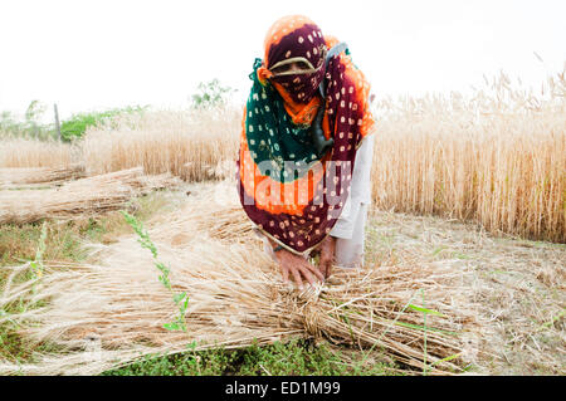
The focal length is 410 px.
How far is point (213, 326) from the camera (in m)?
1.518
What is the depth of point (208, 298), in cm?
155.3
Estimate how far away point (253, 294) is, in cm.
158.9
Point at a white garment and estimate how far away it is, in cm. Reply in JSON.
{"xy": [355, 210], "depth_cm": 174.9}
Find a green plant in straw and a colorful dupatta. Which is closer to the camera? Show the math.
Green plant in straw: at (164, 273), depth ~ 129.4 cm
Colorful dupatta: at (286, 136), depth ~ 172.0 cm
Depths: 129.4 < 172.0
Closer to the camera: green plant in straw
